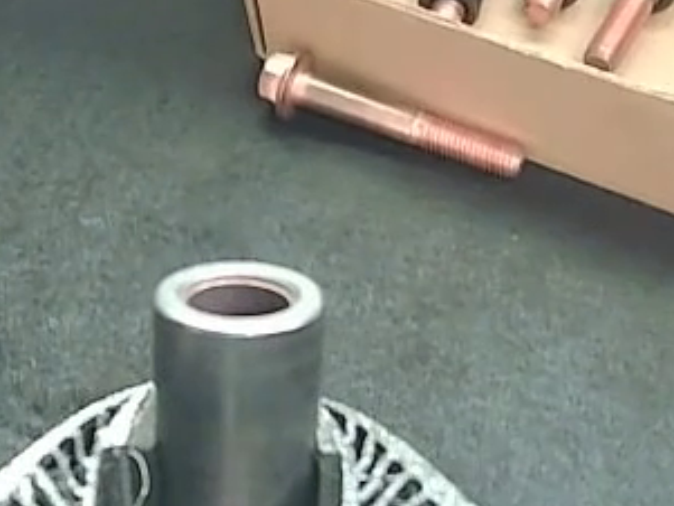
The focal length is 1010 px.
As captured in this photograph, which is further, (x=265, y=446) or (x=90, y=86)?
(x=90, y=86)

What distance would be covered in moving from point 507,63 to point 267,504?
0.592 feet

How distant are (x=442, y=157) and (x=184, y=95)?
8.7 centimetres

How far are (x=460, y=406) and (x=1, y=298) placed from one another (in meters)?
0.135

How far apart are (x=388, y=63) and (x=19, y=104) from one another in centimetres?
12.6

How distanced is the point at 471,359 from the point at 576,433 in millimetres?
31

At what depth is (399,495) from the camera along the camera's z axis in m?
0.109

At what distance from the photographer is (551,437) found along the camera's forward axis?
9.59 inches

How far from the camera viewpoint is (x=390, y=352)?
10.31 inches

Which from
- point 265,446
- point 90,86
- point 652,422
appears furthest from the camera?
point 90,86

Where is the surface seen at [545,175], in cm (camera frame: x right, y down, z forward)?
(5.7, -2.1, 28.7)

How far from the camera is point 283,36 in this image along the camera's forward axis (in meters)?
0.308

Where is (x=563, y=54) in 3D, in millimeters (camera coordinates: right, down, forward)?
(65, -57, 304)

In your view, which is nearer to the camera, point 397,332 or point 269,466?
point 269,466

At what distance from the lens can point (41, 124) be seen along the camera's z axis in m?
0.324

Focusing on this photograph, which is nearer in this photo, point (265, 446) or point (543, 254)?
point (265, 446)

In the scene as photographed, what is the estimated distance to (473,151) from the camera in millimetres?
285

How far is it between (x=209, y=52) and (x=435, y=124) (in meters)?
0.086

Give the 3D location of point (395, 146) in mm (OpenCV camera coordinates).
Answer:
(17, -31, 300)

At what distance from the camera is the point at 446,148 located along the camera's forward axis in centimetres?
28.8

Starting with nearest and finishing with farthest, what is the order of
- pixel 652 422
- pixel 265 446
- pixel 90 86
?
pixel 265 446
pixel 652 422
pixel 90 86

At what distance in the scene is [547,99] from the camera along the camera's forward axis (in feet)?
0.878

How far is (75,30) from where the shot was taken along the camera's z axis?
13.60 inches
